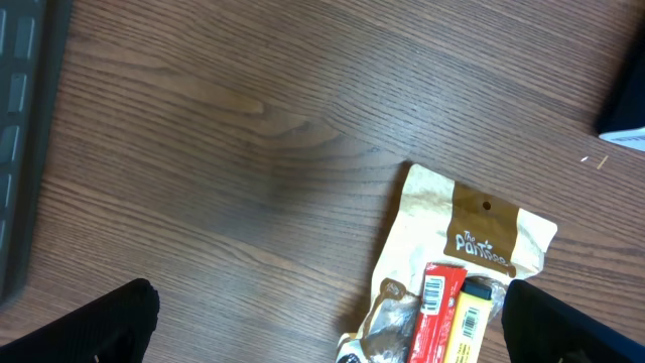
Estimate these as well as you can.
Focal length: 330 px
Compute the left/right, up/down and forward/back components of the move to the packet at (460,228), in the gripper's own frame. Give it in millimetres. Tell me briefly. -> Move 110 mm right, 77 mm down and 150 mm forward.
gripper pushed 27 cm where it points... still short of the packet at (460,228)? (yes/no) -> No.
